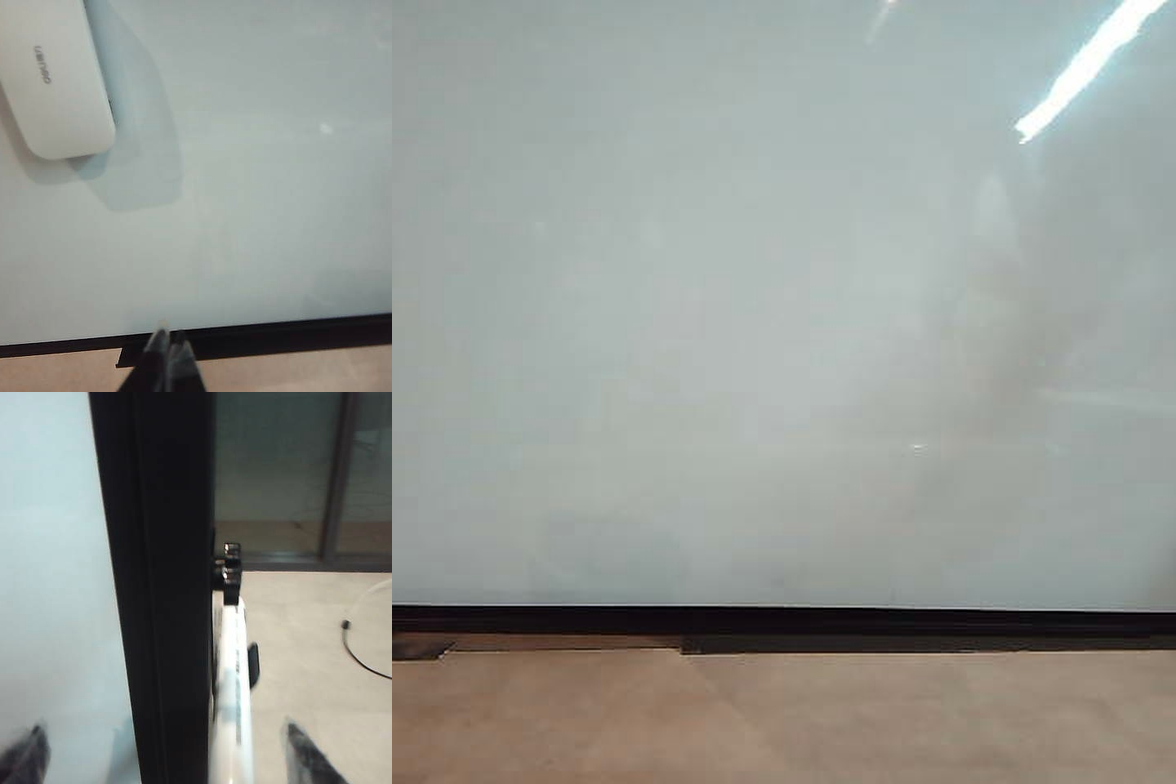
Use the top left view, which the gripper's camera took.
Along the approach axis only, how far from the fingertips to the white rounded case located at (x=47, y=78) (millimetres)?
167
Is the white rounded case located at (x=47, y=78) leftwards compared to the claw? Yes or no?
Yes.
